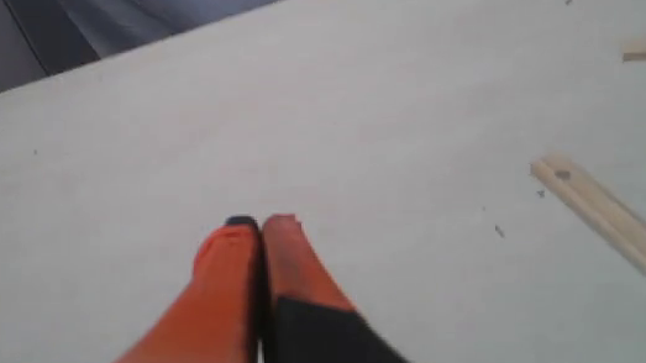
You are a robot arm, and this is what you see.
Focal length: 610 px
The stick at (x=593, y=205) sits 27.9 cm from the gripper's fingertips.
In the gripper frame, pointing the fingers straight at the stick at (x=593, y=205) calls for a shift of 18.0 cm right and 9.9 cm down.
